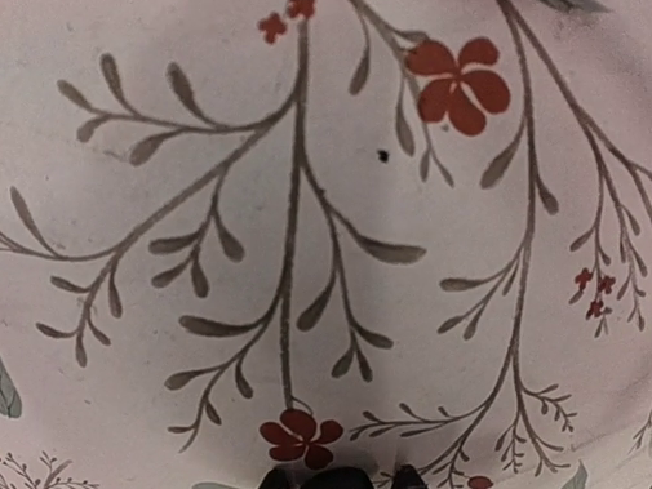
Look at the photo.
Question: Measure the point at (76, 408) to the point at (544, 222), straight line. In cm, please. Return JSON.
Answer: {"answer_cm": 10}

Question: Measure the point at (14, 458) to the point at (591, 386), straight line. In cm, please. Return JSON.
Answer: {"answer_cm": 15}

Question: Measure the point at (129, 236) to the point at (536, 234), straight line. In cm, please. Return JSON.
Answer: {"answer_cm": 7}

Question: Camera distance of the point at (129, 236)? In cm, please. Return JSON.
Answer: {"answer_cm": 7}

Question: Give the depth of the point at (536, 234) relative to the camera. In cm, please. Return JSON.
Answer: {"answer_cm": 7}

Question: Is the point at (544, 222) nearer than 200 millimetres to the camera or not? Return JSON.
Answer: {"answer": true}

